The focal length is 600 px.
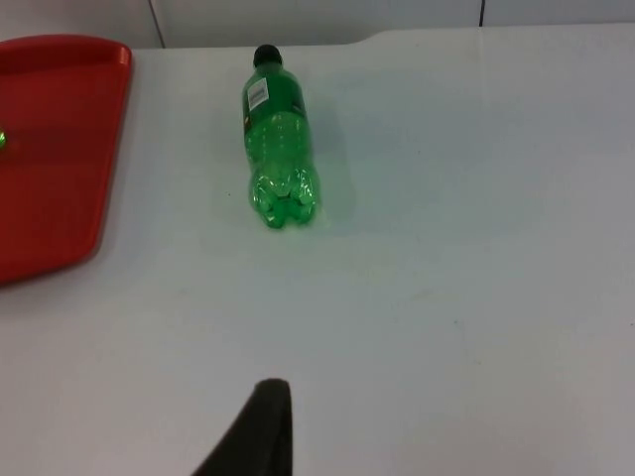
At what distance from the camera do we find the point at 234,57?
732 millimetres

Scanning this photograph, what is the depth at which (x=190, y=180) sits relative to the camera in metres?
0.59

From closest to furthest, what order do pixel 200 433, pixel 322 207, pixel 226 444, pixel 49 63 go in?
pixel 226 444
pixel 200 433
pixel 322 207
pixel 49 63

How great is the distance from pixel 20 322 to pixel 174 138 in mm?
246

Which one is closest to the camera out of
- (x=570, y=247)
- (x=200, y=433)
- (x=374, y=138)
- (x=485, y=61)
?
(x=200, y=433)

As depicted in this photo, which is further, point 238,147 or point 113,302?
point 238,147

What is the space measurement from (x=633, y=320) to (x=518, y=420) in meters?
0.12

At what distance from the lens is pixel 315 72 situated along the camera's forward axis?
69.6 cm

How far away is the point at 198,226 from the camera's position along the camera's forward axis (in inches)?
21.64

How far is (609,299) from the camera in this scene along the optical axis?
0.46m

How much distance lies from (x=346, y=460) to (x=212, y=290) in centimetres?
18.2

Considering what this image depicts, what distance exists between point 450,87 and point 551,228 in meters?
0.22

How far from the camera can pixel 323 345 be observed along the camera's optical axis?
0.46 metres

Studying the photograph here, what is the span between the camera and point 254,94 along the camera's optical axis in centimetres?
58.2

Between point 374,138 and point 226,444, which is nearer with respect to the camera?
point 226,444

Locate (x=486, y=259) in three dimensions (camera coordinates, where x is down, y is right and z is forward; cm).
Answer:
(0.3, 13.9, 49.5)

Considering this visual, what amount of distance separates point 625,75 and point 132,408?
0.58m

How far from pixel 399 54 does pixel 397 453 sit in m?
0.48

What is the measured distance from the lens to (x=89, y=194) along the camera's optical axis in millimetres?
588

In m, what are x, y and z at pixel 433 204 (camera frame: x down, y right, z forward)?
(-0.045, 0.105, 0.541)

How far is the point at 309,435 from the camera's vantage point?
16.11 inches

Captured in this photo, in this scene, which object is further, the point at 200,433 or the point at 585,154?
the point at 585,154

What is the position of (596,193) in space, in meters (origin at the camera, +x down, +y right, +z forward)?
(-0.054, 0.244, 0.532)
